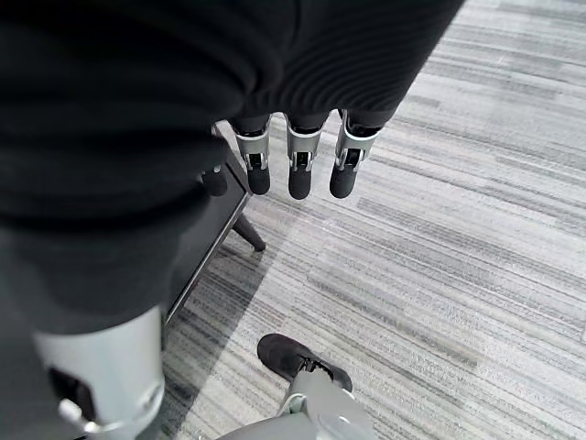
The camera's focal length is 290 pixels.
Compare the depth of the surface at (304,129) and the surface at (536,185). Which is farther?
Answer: The more distant is the surface at (536,185).
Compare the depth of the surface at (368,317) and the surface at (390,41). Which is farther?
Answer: The more distant is the surface at (368,317).
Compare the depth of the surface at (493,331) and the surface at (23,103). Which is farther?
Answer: The more distant is the surface at (493,331).
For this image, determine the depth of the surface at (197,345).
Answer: It's 62.4 cm away.
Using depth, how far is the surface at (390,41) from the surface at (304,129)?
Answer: About 8.2 cm.
